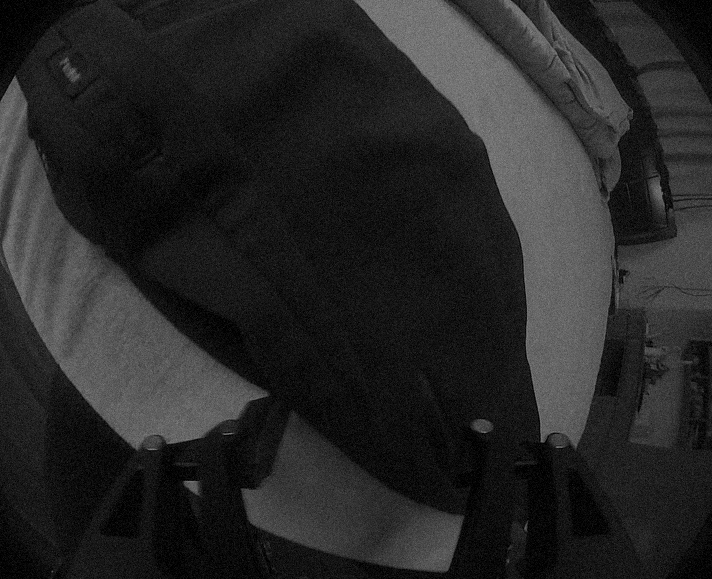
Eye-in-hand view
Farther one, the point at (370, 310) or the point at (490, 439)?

point at (370, 310)

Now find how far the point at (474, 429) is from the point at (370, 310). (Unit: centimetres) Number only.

8.6

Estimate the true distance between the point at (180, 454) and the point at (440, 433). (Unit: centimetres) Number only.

8.5

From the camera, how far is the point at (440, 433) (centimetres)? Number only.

8.2

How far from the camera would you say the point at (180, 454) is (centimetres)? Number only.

6.2

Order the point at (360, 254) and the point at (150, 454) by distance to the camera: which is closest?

point at (150, 454)

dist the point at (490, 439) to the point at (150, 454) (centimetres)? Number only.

10.1

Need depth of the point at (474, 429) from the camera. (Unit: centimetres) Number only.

7.2

